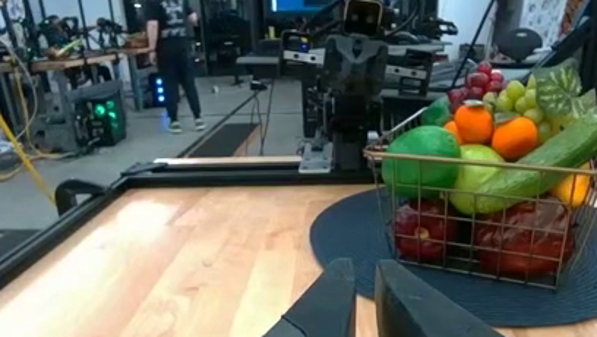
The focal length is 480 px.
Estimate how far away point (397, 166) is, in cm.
44.1
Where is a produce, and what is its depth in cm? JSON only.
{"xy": [411, 176], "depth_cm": 44.0}
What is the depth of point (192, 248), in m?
0.552
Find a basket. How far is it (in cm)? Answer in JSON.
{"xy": [470, 251], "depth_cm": 45.8}
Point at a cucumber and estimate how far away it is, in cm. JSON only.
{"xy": [571, 148], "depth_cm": 42.9}
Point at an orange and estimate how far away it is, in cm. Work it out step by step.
Position in the image: (473, 117)
Edge pixels: (473, 104), (473, 142)
Span in pixels = 142 - 104 = 38 px
True span ≈ 3.8 cm
Depth = focal length * true span / span in pixels = 480 * 3.8 / 38 = 48.0 cm
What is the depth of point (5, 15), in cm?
412.2
